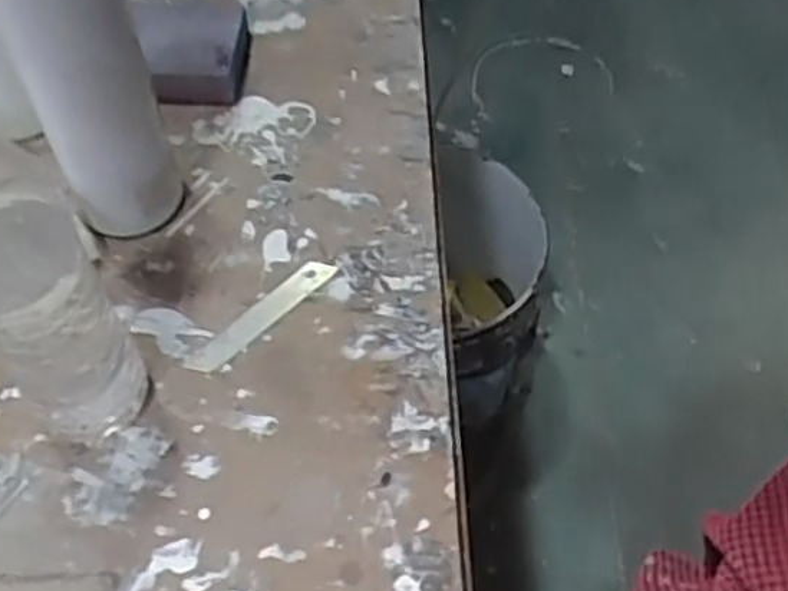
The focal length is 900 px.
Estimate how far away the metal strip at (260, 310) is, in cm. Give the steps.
Endpoints: (194, 370), (328, 264)
Actual span: about 9.7 cm
Span in the image = sqrt((328 - 194)^2 + (370 - 264)^2) = 171 px
Depth = focal length * actual span / span in the image = 900 * 9.7 / 171 = 51.1 cm
